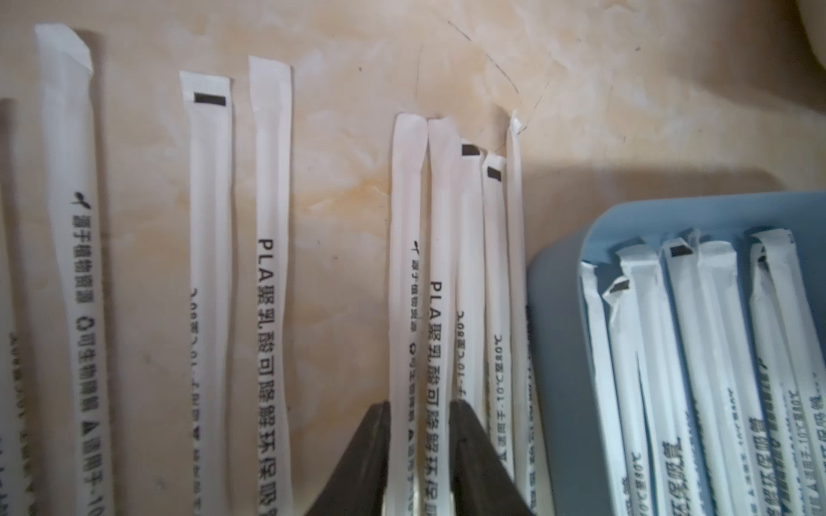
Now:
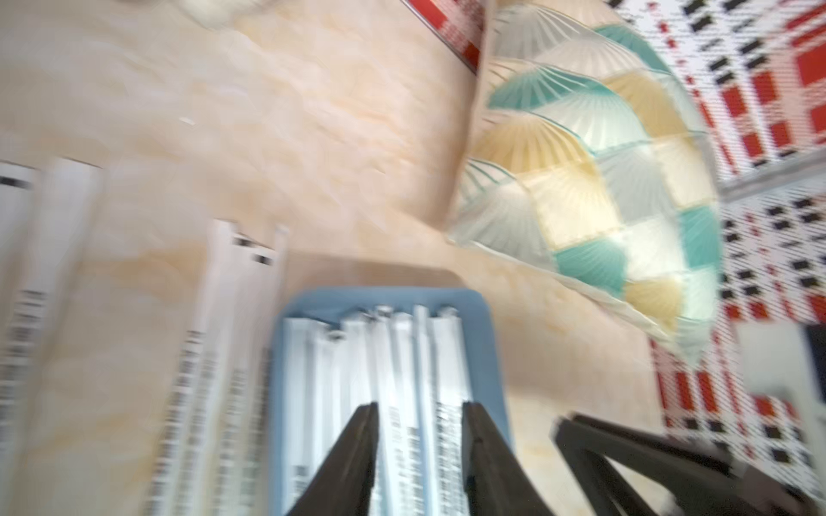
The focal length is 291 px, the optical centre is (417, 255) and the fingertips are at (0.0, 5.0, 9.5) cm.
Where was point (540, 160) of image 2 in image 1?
out of view
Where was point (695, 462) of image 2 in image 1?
out of view
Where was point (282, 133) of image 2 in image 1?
out of view
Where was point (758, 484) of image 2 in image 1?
out of view
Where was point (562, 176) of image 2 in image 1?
out of view
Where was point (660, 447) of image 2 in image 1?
out of view
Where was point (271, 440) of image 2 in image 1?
[549, 434]
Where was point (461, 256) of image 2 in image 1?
[770, 139]
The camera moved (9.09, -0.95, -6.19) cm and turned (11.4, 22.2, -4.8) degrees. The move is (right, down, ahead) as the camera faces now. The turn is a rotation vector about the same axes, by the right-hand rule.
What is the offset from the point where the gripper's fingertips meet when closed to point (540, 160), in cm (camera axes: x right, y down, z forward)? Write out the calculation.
Match in image 1: out of view, so can't triangulate
Depth by eye ~ 23.2 cm
Right of the camera ~ 9.8 cm
Down from the camera ~ -7.1 cm
Offset = (right, down, depth) - fingertips = (9.8, -7.1, 23.2) - (0.0, 5.0, 9.5) = (9.8, -12.1, 13.7) cm
Would closing now pinch that exact spot? no
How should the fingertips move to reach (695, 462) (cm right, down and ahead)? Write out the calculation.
Match in image 1: out of view, so can't triangulate
Depth by eye ~ 15.4 cm
Right of the camera ~ 14.8 cm
Down from the camera ~ 10.3 cm
Offset = (right, down, depth) - fingertips = (14.8, 10.3, 15.4) - (0.0, 5.0, 9.5) = (14.8, 5.3, 5.9) cm
Would closing now pinch that exact spot? no
